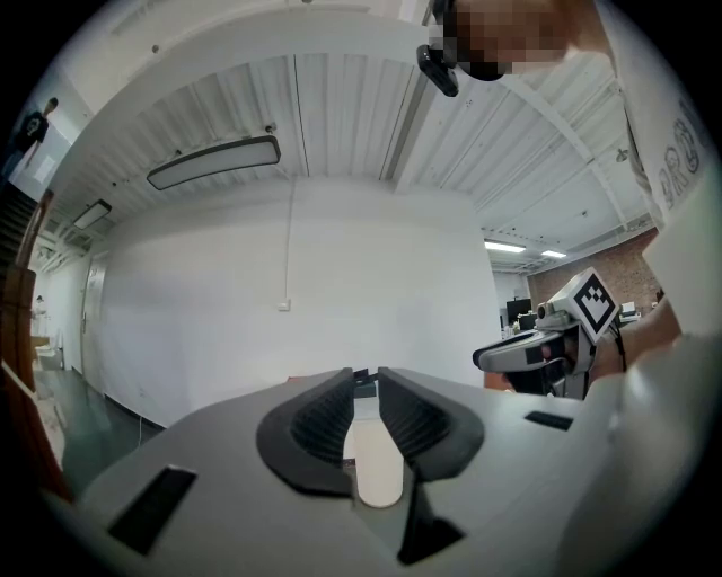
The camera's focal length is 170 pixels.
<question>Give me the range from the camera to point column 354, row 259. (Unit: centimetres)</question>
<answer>133.6 centimetres.</answer>
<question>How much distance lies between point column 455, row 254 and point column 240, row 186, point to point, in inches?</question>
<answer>87.5 inches.</answer>
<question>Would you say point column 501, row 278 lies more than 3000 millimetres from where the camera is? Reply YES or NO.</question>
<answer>YES.</answer>
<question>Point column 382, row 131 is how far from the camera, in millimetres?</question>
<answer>1080 millimetres.</answer>
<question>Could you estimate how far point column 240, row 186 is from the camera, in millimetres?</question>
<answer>1360 millimetres.</answer>
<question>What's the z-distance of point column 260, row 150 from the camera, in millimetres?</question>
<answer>797 millimetres.</answer>
